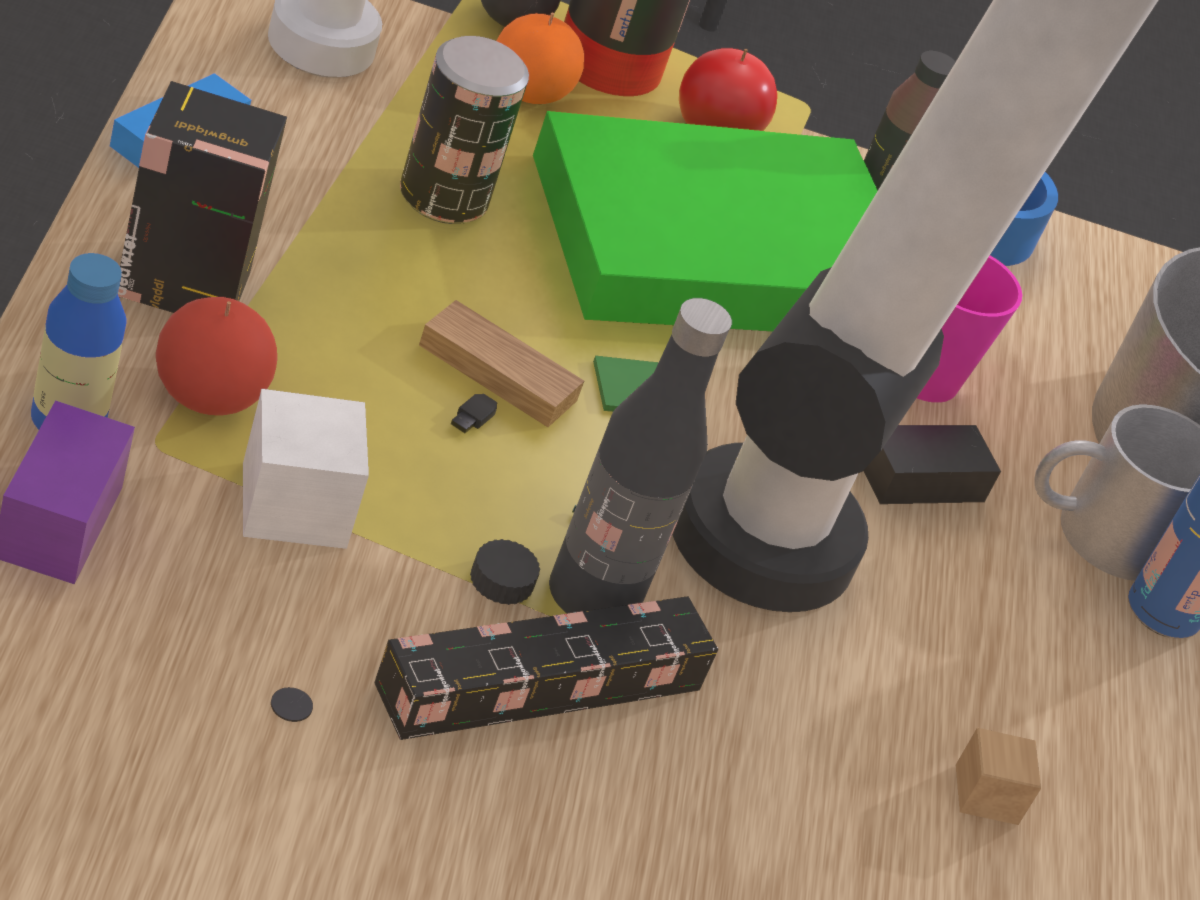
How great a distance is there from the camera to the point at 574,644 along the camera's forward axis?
1465mm

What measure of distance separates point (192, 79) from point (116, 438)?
0.445 m

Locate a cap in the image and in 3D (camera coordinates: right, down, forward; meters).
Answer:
(505, 571), at (-0.058, 0.074, 1.527)

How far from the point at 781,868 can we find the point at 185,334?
19.06 inches

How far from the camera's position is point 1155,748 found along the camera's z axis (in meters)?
1.595

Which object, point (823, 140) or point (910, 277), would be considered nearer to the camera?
point (910, 277)

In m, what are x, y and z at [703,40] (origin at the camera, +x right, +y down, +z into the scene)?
(0.147, -0.581, 3.549)

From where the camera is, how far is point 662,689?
150.2 cm

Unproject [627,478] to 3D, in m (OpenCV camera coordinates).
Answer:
(0.016, 0.017, 1.456)

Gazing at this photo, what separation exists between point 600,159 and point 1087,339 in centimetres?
39.9

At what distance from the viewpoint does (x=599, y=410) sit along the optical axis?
5.521 ft

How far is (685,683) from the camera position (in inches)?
59.37

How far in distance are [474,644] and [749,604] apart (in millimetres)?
218

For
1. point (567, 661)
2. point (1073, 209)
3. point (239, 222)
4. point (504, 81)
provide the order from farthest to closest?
1. point (1073, 209)
2. point (504, 81)
3. point (239, 222)
4. point (567, 661)

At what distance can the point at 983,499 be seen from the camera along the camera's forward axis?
1.723 metres

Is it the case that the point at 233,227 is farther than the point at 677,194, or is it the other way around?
the point at 677,194

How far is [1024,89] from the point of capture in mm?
1335

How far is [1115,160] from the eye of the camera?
3.622m
